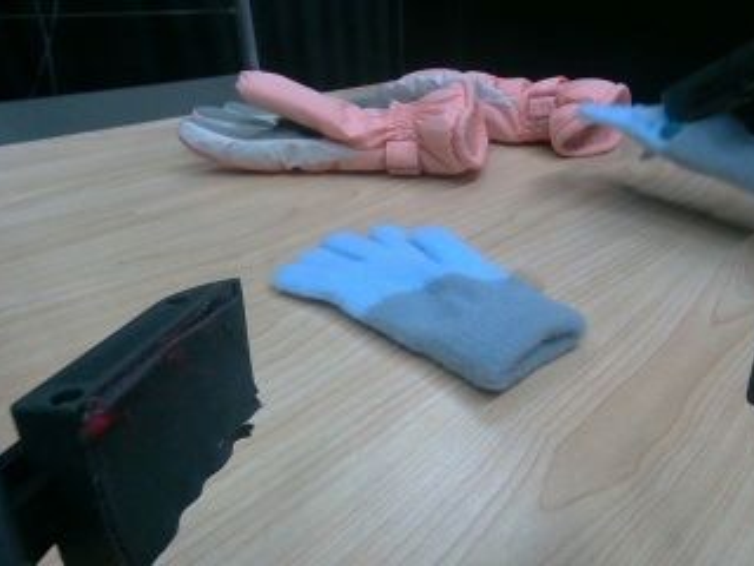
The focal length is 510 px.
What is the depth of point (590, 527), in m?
0.14
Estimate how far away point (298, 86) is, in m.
0.34
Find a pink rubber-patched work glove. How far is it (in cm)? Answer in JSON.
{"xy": [533, 116], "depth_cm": 40.4}
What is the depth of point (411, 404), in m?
0.18
